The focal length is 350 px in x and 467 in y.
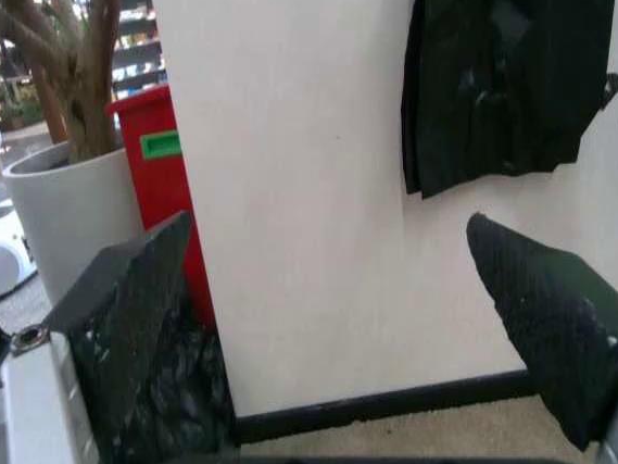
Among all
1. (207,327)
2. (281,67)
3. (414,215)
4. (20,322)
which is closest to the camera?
(281,67)

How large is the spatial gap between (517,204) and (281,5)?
1.661ft

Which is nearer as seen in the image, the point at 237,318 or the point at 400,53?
the point at 400,53

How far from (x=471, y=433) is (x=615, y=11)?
2.065ft

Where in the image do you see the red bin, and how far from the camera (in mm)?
[166, 193], 772 mm

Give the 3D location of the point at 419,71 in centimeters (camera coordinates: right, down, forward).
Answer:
(16.9, -18.4, 53.2)

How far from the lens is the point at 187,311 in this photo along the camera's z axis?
0.757m

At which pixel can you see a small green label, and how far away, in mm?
(160, 143), 744 mm

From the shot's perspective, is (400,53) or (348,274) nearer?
(400,53)

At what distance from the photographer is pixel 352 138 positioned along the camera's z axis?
2.012ft

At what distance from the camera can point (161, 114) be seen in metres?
0.726

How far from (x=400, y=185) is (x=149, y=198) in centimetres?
54.1

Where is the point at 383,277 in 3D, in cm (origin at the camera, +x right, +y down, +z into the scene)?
(15.0, 6.7, 70.0)

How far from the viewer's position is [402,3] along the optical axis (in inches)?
21.70

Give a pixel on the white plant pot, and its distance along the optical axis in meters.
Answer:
[68, 223], 0.807 meters

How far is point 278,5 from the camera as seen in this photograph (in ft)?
1.788

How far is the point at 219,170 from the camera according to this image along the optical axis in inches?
24.45

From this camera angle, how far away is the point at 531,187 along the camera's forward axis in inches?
25.81

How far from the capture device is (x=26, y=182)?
2.577 feet

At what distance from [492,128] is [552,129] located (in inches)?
3.68
